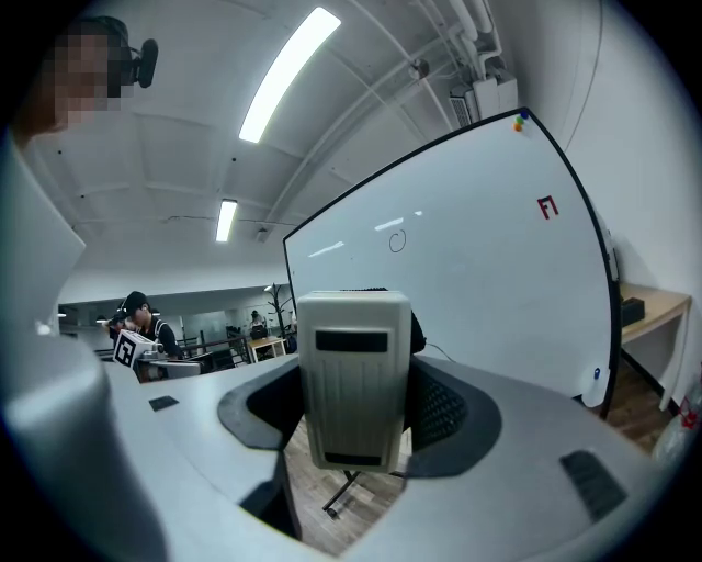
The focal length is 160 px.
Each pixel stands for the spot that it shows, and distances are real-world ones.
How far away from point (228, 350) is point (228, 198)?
4212mm

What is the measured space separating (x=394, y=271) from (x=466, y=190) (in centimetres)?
33.6

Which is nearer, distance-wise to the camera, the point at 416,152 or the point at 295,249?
the point at 416,152

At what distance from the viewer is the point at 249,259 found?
4.19 m

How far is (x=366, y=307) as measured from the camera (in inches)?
2.99

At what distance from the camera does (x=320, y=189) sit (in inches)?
129.54

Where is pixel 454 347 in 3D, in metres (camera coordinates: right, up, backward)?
(0.298, -0.209, -0.423)

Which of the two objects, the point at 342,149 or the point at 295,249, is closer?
the point at 295,249

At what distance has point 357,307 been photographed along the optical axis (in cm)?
7.6

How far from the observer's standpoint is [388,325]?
0.245 feet

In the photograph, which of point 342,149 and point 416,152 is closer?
point 416,152

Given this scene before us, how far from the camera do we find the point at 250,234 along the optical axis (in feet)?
13.66

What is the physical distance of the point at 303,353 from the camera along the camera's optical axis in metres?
0.07

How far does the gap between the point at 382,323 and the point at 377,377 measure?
2.8cm

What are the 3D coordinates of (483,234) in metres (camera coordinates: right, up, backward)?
(0.357, 0.115, -0.382)

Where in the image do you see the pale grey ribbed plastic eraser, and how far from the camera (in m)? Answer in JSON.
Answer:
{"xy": [354, 378], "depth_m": 0.074}

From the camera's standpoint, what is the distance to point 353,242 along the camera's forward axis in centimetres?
63.1

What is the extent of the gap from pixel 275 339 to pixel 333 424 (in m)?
4.96
